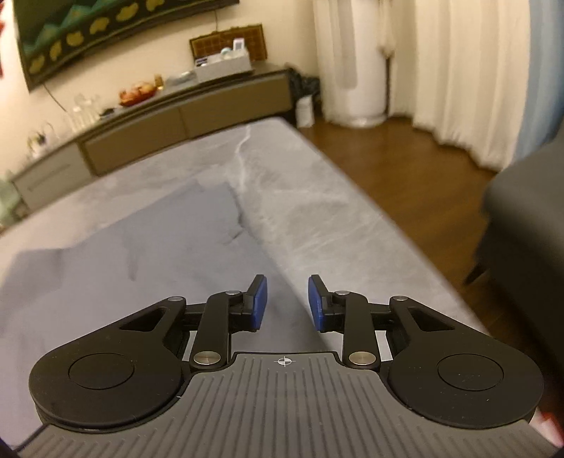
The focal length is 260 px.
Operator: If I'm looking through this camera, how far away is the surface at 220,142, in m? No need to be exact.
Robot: 0.42
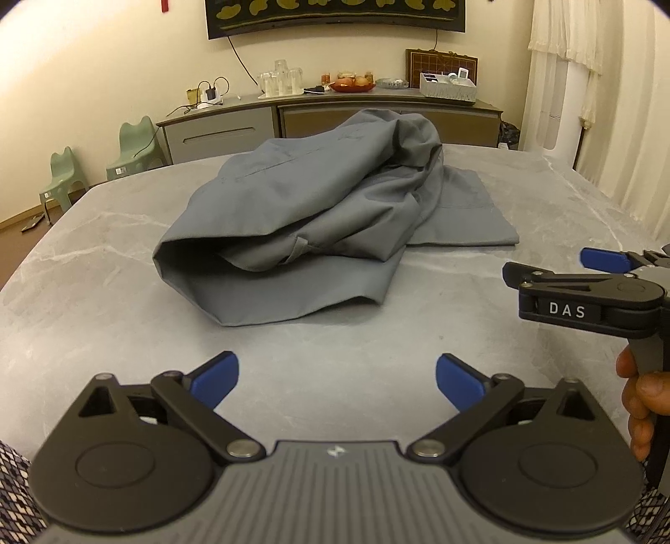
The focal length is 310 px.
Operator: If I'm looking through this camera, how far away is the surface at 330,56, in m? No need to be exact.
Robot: 1.46
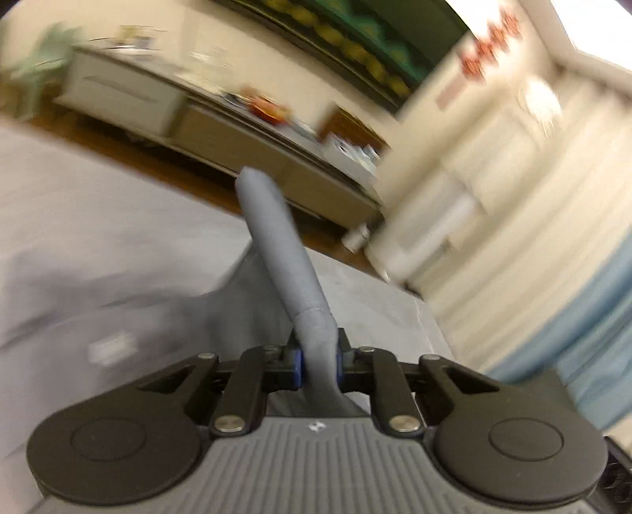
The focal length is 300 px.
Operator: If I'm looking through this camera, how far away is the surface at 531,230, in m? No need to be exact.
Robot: 1.45
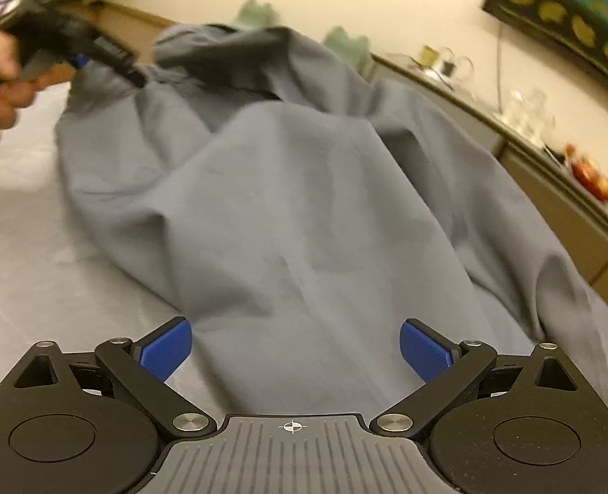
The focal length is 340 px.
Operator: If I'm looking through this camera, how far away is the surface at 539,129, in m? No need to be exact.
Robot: 1.05
